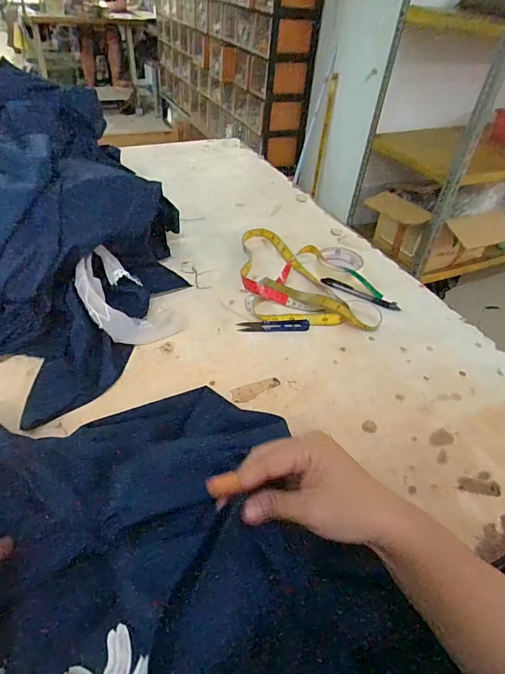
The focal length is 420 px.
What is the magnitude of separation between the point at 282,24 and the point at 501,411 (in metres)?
1.99

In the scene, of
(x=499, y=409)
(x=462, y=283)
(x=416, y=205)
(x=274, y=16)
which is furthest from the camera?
(x=462, y=283)

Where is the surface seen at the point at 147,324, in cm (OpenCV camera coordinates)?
(-15.1, -1.8, 60.2)

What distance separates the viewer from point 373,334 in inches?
24.35

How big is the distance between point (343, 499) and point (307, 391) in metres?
0.25

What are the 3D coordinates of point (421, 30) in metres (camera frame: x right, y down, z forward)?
(0.591, -1.071, 1.459)

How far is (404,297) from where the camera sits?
68.7cm

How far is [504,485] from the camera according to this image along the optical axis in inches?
17.64

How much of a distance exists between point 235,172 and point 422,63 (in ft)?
3.18

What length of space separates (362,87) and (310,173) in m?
0.51

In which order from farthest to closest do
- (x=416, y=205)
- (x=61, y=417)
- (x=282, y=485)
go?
(x=416, y=205), (x=61, y=417), (x=282, y=485)

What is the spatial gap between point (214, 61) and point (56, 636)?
8.559 ft

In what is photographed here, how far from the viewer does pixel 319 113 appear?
2022 millimetres

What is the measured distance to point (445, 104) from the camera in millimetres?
1442

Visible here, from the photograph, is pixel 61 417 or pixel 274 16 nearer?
pixel 61 417

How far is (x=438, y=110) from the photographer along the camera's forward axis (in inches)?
58.05

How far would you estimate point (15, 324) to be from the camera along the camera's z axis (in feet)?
1.79

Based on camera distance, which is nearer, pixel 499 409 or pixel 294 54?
pixel 499 409

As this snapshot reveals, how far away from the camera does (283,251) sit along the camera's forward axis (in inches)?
30.35

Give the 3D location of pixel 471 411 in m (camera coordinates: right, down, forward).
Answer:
(0.273, 0.093, 0.521)

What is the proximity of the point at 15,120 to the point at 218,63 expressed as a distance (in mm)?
1825

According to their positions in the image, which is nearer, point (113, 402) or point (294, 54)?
point (113, 402)

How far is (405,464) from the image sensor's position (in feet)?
1.51
